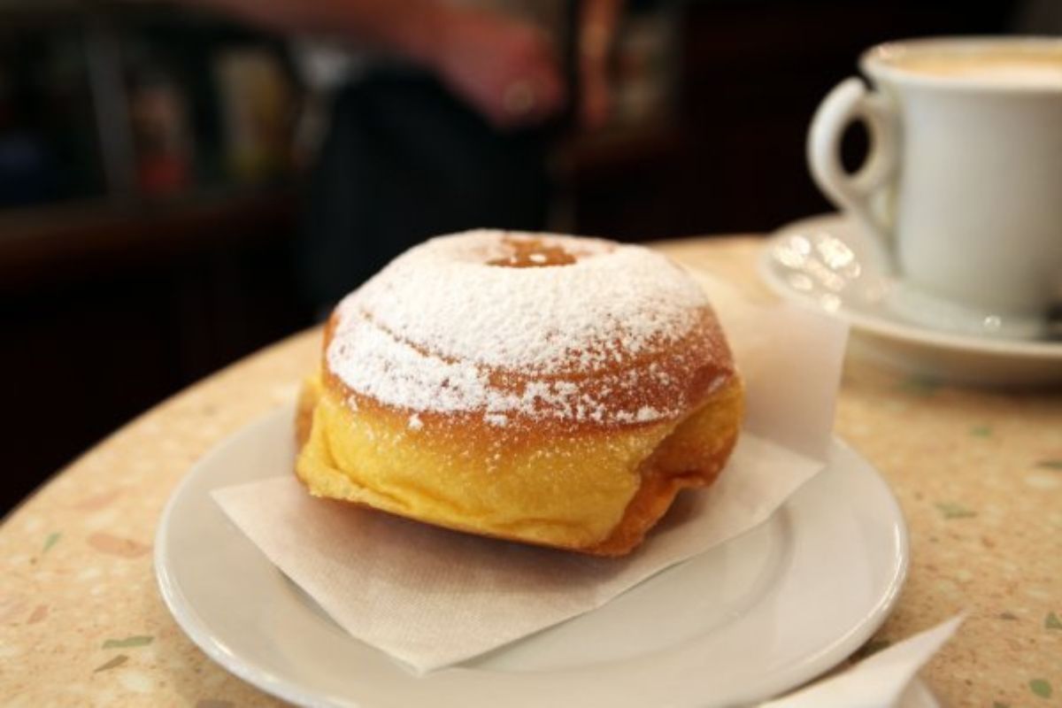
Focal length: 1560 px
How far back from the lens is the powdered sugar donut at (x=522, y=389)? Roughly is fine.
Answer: Approximately 34 cm.
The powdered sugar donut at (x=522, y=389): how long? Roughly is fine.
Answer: I'd say 10 cm.
